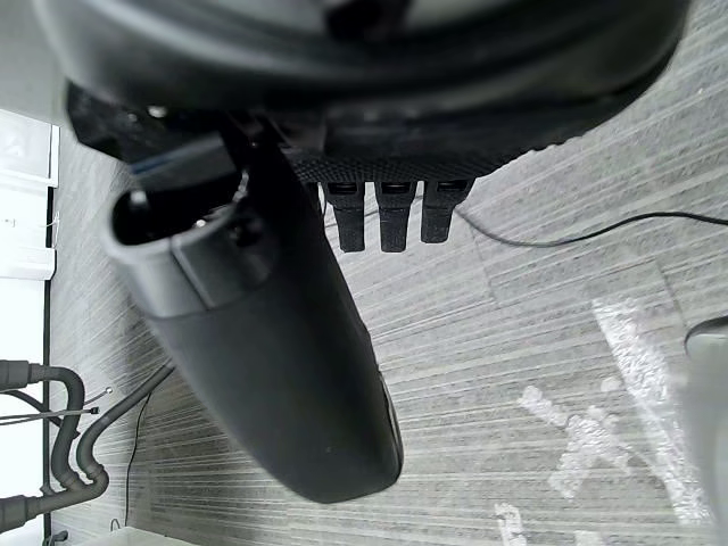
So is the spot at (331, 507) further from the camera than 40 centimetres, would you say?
Yep
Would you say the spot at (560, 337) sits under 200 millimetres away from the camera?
Nope
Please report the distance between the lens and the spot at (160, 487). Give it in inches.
Maybe 54.3 inches.
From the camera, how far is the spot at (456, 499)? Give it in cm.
About 64.0 centimetres from the camera.
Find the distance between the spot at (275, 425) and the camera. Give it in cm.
6.1 centimetres, roughly.
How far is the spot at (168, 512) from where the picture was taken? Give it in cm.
The spot at (168, 512) sits about 132.7 centimetres away.
